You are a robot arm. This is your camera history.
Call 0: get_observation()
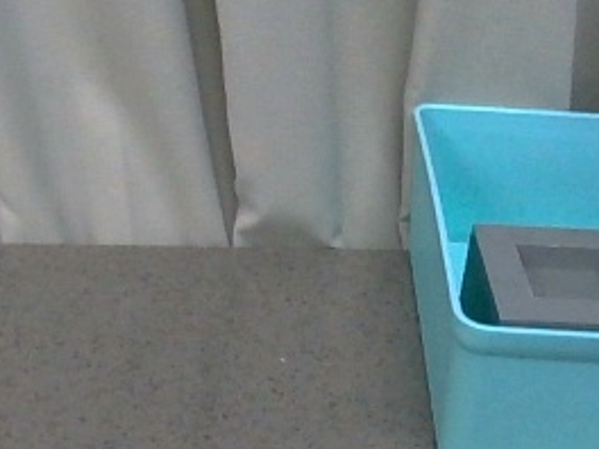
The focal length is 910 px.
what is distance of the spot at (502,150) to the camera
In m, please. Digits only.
0.613
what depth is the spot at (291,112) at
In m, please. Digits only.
0.569
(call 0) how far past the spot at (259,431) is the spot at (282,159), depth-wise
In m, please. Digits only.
0.109
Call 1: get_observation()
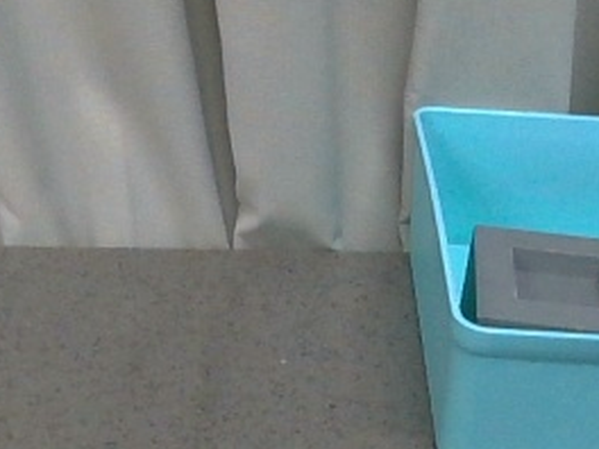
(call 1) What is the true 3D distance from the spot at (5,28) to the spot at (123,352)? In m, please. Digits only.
0.212
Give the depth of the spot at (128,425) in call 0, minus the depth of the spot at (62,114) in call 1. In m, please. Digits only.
-0.113
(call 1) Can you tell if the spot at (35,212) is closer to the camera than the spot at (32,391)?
No
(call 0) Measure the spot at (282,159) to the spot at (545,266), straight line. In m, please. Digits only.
0.183
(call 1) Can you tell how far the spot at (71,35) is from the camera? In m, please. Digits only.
0.563
